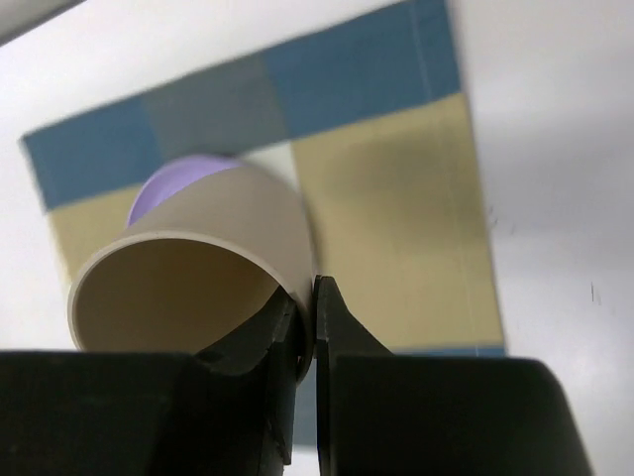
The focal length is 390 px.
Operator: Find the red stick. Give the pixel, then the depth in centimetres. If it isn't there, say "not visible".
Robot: not visible
